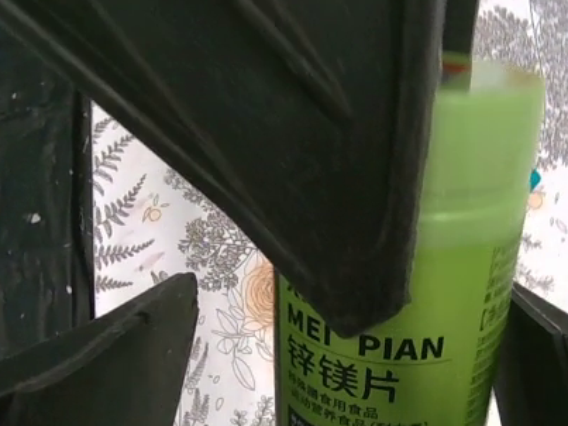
By what amount is the surface at column 120, row 374 deeper than the surface at column 48, row 17? Give it in centimeters. Round it.
3cm.
camera to the surface at column 255, row 69 distance pls
Give it in centimeters. Round it.
7cm.
Which of the surface at column 296, row 199 and the surface at column 513, row 305 is the camera farther from?
The surface at column 513, row 305.
What distance is the surface at column 302, row 308 from the camera at? Give it in centimeters. Round it.
10cm.
In this picture, how far from the camera is the surface at column 35, row 356? Give it in centimeters. Round it.
9cm.
